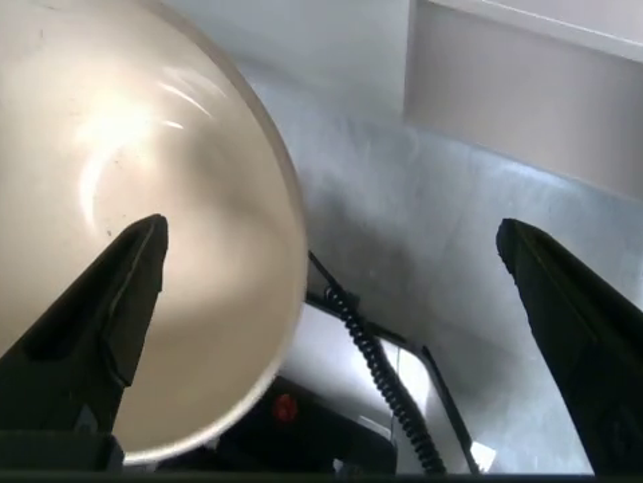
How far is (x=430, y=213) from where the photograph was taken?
676mm

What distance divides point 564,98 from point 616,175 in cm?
10.6

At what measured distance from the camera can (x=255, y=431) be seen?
1.614 feet

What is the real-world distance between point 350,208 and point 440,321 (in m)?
0.222

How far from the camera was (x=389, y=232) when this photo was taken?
2.273 feet

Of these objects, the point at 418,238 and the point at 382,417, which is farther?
the point at 418,238

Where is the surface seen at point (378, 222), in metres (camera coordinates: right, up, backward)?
(0.090, 0.031, -0.696)

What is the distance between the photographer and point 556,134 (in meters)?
0.526

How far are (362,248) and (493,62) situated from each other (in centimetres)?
31.6

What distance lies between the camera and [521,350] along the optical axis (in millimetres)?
652

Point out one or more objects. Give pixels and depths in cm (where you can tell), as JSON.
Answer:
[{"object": "shelf", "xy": [574, 74], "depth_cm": 52.3}, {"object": "bowl", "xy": [78, 201]}]

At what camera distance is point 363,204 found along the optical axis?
0.700m

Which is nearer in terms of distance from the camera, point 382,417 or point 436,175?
point 382,417

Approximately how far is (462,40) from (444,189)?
0.209 meters

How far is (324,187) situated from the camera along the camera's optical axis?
715 millimetres

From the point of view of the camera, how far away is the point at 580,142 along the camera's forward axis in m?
0.521

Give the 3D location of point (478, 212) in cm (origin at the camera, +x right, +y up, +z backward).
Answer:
(23.3, 4.3, -65.9)
